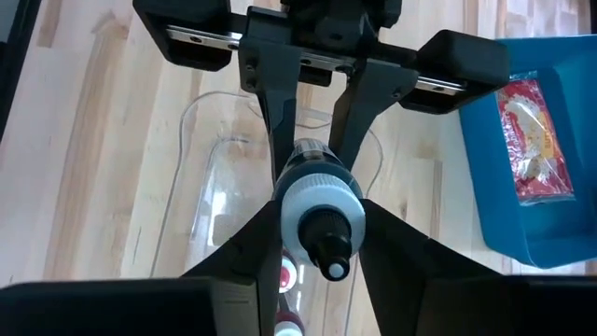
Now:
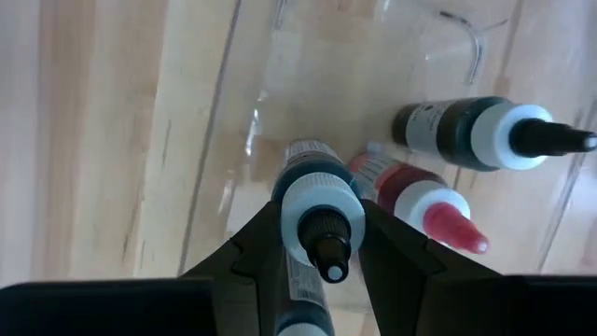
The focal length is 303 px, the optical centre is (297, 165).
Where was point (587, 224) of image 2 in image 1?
hidden
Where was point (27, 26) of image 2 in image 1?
[54, 178]
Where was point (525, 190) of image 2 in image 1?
hidden
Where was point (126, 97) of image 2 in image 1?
[112, 215]
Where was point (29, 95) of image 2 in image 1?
[48, 219]
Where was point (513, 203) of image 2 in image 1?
hidden
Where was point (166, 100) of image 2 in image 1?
[138, 215]
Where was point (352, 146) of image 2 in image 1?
hidden
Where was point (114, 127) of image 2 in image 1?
[102, 235]
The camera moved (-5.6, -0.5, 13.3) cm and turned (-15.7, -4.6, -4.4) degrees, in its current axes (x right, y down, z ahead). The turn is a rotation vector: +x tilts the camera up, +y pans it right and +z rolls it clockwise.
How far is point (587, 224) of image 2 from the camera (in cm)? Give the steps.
In image 1: hidden, so can't triangulate
Depth ≈ 23.5 cm
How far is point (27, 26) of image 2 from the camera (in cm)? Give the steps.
In image 1: (54, 178)
Lens distortion: small
Corrected for the turn = (54, 178) rotated by (15.7, 4.6, 4.4) degrees = (87, 78)
Shift in x = 87 - 27 = 60 px
Pixels from centre = 87 - 297 = -210 px
Depth = (focal length * move right - pixels from centre * move ahead) / shift = (303 * (-5.6) - (-210) * 13.3) / 60 = (-1696.8 - (-2793)) / 60 = 1096.2 / 60 = 18.3 cm
